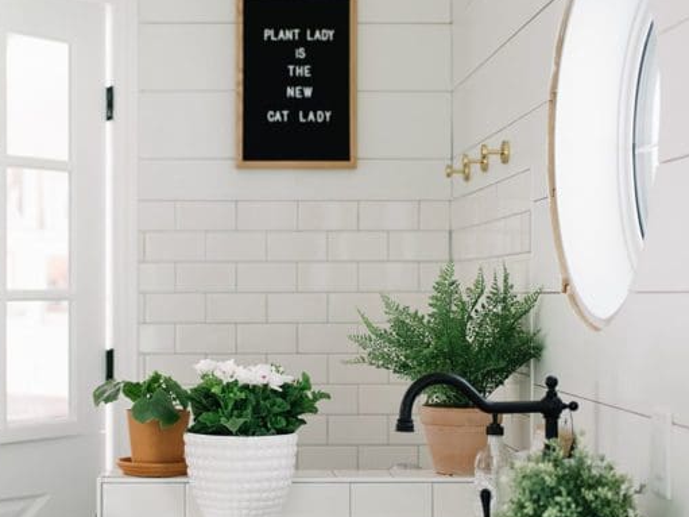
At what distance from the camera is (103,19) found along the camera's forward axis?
9.92 feet

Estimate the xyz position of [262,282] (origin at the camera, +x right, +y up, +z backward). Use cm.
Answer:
(-24, -7, -308)

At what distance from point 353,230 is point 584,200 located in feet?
3.50

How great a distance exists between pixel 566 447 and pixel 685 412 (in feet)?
0.69

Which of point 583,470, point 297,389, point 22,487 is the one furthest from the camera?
point 22,487

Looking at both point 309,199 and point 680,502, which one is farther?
point 309,199

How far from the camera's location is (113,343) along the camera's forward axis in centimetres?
302

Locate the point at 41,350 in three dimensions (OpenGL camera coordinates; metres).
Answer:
(-0.84, -0.25, -2.88)

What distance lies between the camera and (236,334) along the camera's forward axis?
3072 mm

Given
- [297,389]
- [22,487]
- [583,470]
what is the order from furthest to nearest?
[22,487] → [297,389] → [583,470]

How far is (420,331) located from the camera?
2288mm

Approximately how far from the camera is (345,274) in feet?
10.2

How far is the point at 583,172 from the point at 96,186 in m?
1.43

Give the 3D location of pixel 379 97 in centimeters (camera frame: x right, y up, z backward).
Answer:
(10, 47, -315)

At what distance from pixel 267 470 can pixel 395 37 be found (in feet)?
5.20

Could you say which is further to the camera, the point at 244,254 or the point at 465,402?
the point at 244,254

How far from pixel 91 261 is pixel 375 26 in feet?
3.51

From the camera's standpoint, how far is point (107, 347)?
301 cm

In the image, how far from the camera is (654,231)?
65.6 inches

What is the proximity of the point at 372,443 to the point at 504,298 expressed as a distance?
0.98 meters

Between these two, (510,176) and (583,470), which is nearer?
(583,470)

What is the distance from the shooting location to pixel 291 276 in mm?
3096

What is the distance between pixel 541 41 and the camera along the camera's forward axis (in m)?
2.25
